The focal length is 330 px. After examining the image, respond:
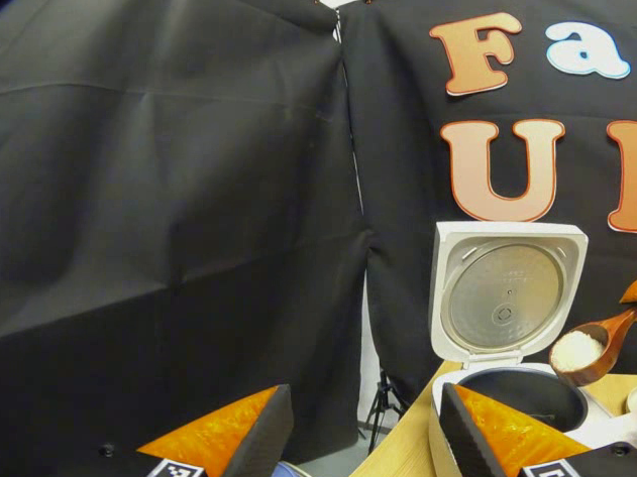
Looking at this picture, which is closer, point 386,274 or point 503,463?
point 503,463

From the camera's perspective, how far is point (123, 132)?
0.43m

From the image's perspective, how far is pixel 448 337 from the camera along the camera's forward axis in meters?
0.44

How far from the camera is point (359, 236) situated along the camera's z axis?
3.213 feet

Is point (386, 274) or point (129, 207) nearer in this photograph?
point (129, 207)

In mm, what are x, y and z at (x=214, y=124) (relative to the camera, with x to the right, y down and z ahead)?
(-209, -252, 575)

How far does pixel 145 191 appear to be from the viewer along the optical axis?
1.526ft

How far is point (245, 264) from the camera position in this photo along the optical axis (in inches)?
25.17

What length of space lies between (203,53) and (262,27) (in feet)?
0.83

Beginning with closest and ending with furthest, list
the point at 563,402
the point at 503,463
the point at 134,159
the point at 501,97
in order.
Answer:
the point at 503,463 < the point at 563,402 < the point at 134,159 < the point at 501,97

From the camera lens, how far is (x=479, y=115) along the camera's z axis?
73.0 centimetres

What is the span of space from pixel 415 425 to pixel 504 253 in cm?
39.7

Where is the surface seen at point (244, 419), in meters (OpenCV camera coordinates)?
(-0.031, 0.077, 0.103)

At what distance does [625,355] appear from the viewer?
48.3 cm

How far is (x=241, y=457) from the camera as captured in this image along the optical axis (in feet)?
0.25

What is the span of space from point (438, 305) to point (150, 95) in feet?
2.03

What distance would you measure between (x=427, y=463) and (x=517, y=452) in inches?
18.20

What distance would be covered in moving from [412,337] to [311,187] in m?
0.63

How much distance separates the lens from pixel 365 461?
40.2 cm

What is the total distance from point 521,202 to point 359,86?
2.099 feet

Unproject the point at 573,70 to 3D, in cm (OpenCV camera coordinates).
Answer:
(61.0, -51.1, 51.2)

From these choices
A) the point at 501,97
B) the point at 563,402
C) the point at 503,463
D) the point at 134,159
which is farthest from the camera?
the point at 501,97

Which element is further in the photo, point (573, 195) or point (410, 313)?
point (410, 313)
